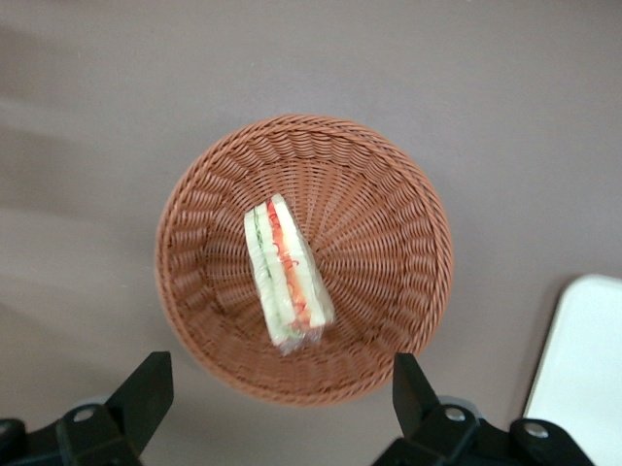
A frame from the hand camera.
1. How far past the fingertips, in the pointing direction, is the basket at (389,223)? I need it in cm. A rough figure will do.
25 cm
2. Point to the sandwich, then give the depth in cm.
(284,275), 32 cm
